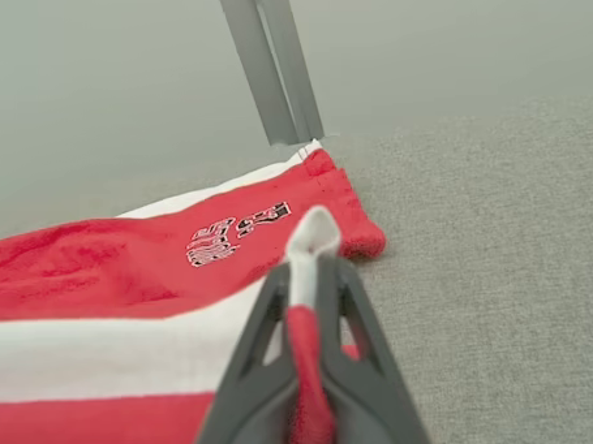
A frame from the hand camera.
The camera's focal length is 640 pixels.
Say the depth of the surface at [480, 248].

The camera is 31.1 centimetres from the surface at [480, 248].

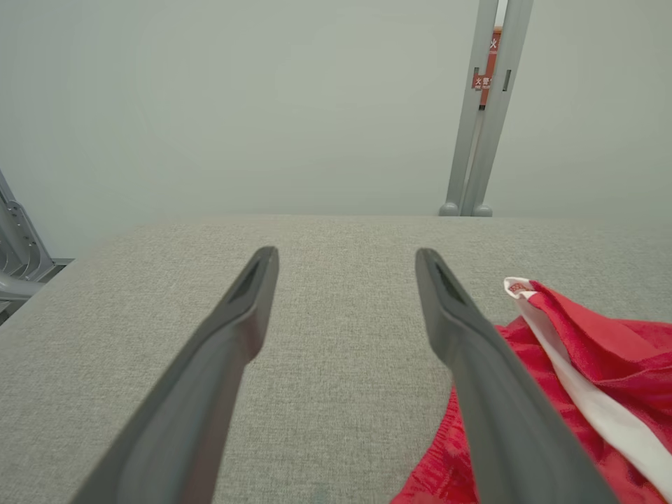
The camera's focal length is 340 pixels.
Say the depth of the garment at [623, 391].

The camera is 17.6 centimetres from the garment at [623, 391].

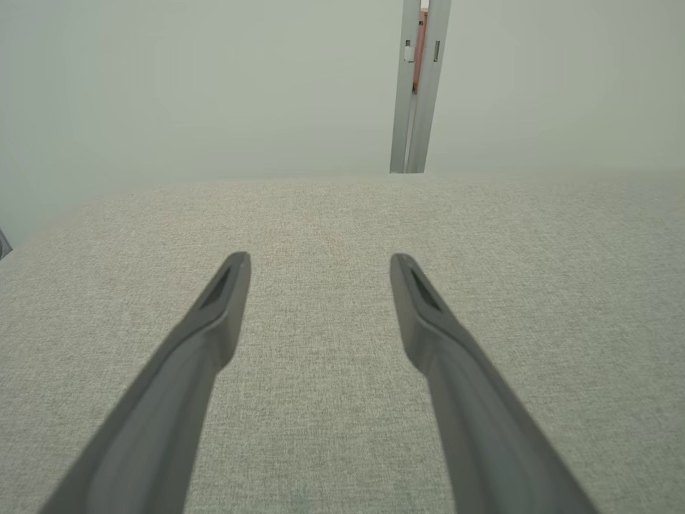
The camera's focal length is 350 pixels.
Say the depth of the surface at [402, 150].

The camera is 76.5 centimetres from the surface at [402, 150].

